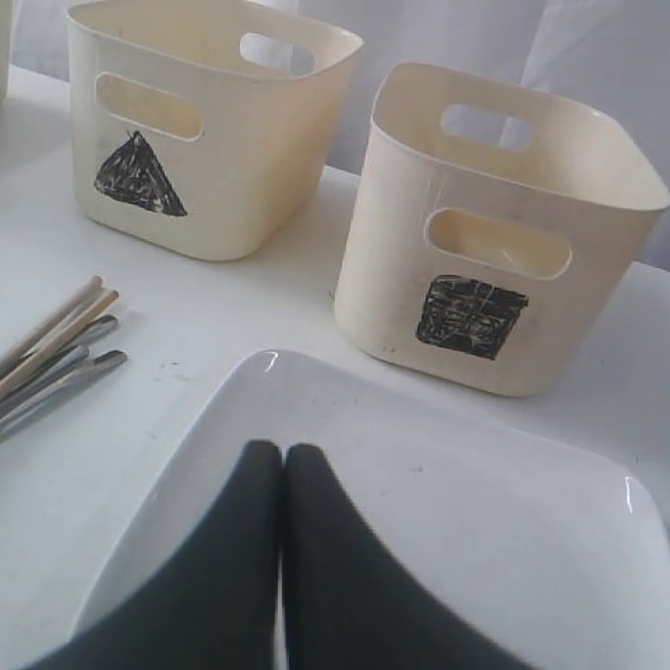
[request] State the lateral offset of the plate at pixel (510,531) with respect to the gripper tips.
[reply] 4.7 in right
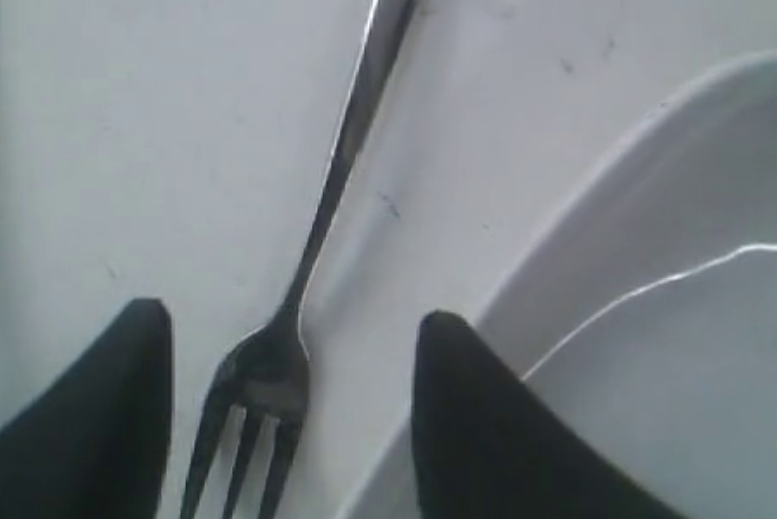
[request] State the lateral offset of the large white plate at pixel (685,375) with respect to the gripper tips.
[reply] 3.6 in right
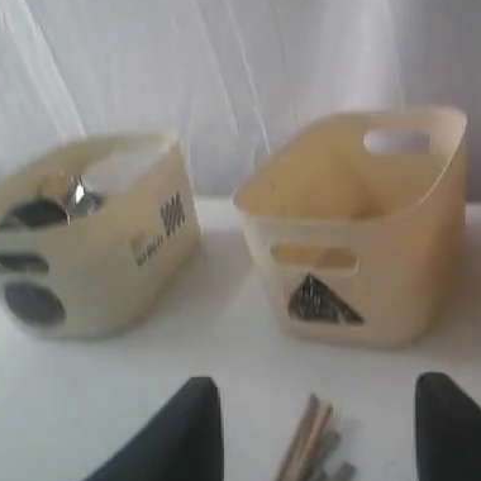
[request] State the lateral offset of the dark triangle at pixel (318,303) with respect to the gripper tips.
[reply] 0.5 in right
